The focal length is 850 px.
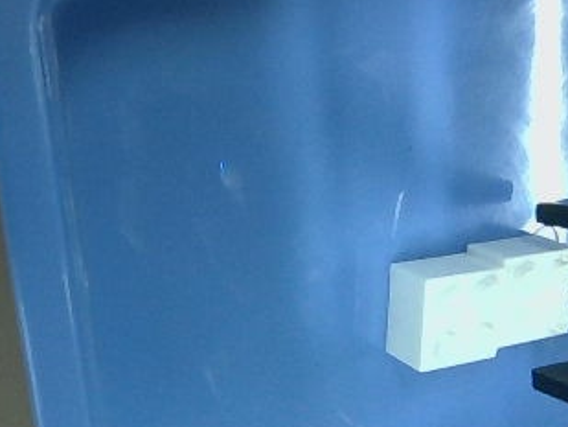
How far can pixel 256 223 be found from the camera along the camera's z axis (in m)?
0.262

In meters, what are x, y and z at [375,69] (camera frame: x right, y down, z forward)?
(0.028, -0.045, 0.271)

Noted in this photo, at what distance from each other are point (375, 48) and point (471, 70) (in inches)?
1.55

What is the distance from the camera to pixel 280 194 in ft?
0.865

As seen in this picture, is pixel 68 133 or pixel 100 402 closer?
pixel 68 133

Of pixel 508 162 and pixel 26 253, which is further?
pixel 508 162

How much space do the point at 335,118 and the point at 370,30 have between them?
0.029 m

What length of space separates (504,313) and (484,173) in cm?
4.8

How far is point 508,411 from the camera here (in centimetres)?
33.7

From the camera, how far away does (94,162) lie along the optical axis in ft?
0.759

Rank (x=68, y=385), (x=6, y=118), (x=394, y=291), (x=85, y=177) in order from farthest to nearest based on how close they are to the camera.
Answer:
(x=394, y=291)
(x=85, y=177)
(x=68, y=385)
(x=6, y=118)

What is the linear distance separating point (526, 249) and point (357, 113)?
81 millimetres

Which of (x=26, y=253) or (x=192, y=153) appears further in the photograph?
(x=192, y=153)

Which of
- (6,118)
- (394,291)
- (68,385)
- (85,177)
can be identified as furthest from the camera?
(394,291)

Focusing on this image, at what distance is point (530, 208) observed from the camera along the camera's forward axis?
0.318 metres

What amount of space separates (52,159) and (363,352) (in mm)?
141

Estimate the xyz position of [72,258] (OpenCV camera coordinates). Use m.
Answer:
(-0.058, 0.012, 0.230)

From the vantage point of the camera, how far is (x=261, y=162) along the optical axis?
25.8 cm

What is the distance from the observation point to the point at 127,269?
24.3 cm

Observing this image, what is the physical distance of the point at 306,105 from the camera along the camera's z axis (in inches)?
10.29

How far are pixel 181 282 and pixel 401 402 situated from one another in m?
0.102

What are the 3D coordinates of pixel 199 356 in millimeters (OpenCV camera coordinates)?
(-26, 44, 262)

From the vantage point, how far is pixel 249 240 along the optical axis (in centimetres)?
26.2
